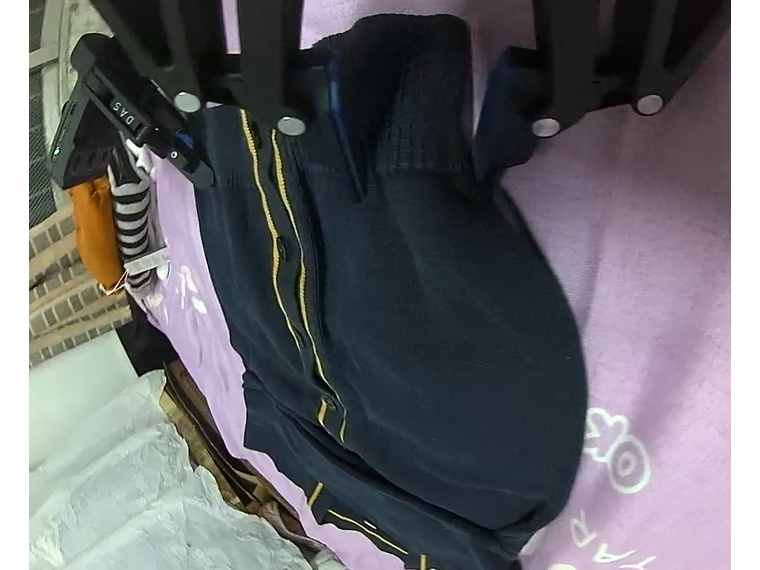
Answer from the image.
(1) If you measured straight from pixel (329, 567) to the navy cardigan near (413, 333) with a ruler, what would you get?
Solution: 60.3 cm
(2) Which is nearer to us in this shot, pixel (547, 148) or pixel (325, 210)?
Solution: Pixel (547, 148)
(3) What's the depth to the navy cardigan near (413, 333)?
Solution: 14.0 cm
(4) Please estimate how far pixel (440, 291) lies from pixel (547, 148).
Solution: 6.0 cm
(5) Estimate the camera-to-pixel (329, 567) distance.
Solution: 47.7 cm
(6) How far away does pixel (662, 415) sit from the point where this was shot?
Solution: 7.8 cm
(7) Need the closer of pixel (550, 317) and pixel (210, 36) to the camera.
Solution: Pixel (210, 36)
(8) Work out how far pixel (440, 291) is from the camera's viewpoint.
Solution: 12.1 cm
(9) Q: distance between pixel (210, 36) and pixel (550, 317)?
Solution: 12.1 cm
